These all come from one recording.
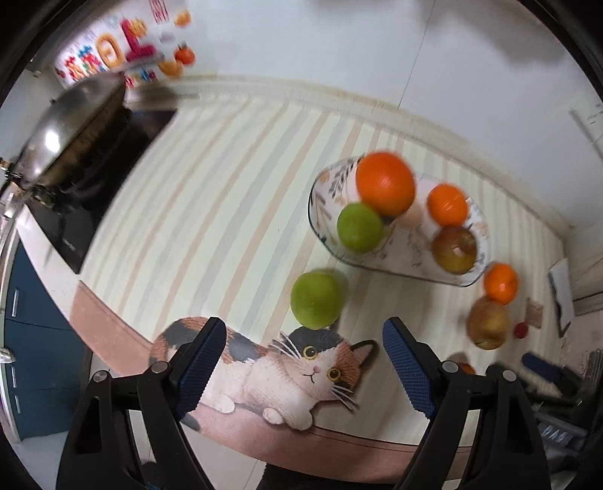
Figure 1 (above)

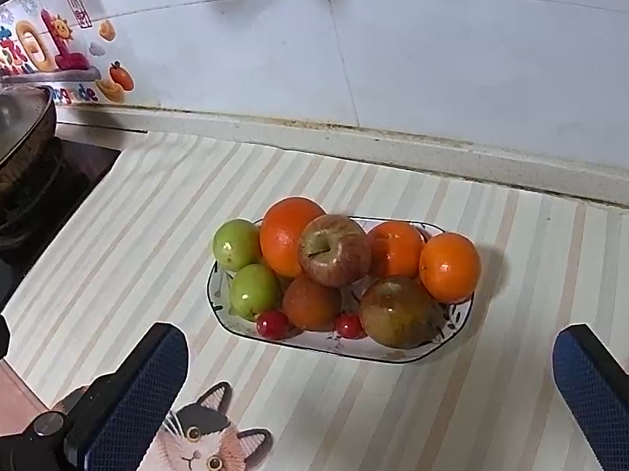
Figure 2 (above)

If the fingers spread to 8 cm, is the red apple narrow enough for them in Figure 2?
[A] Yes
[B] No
A

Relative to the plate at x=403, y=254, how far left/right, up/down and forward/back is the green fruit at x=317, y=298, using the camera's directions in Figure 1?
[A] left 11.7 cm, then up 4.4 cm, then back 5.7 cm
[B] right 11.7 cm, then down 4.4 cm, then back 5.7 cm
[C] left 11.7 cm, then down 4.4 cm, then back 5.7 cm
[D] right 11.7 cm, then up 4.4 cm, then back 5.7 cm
C

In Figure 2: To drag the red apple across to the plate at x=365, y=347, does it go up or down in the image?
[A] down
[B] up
A

